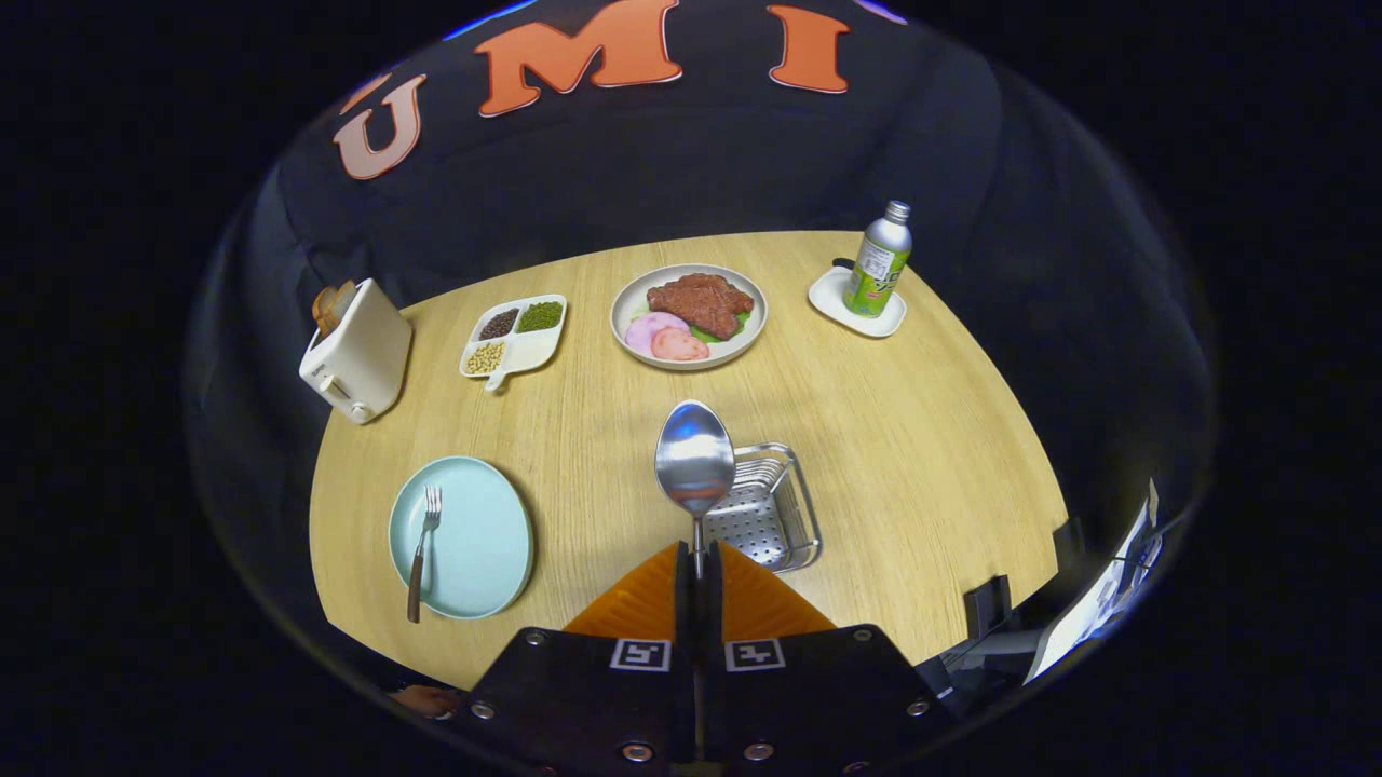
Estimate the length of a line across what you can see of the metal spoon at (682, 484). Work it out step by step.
Physical span ≈ 3.3 cm
Opposite edges: (657, 476), (723, 498)
Span in the image = √((723 - 657)² + (498 - 476)²) = 70 px
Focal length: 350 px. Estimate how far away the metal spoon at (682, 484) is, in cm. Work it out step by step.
Distance = focal length · physical span / span in the image = 350 · 3.3 / 70 = 16.5 cm
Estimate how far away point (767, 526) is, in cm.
29.6
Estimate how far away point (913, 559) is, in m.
0.27
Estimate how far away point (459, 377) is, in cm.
45.1
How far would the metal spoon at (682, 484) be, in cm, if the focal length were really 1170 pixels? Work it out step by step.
Distance = focal length · physical span / span in the image = 1170 · 3.3 / 70 = 55.2 cm
